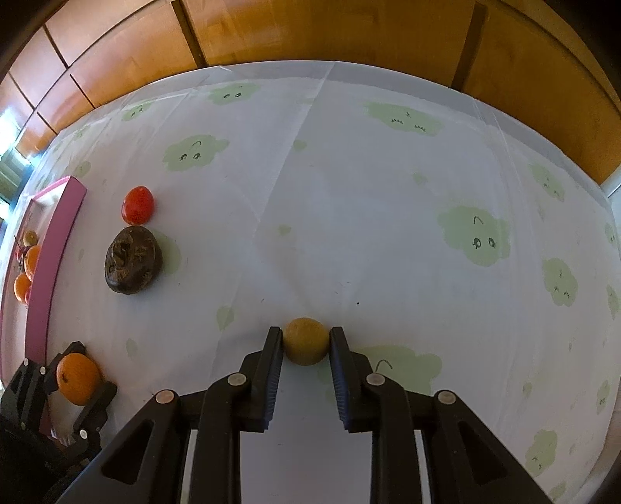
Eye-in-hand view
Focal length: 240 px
(1) Which is nearer to the camera, would you say: the small yellow-brown round fruit located at x=306, y=342 or the tomato located at x=138, y=206?
1) the small yellow-brown round fruit
2) the tomato
Solution: 1
(2) What's the distance to point x=337, y=93 from the camera position?
1) 18.3 centimetres
2) 58.3 centimetres
3) 32.6 centimetres
Solution: 1
(3) From the camera, how far is the dark fruit located at x=132, y=260?
1) 21.3 centimetres
2) 12.1 centimetres
Solution: 2
(4) What's the depth of point x=425, y=252 in this frame?
1) 13.1 centimetres
2) 6.9 centimetres
Solution: 1
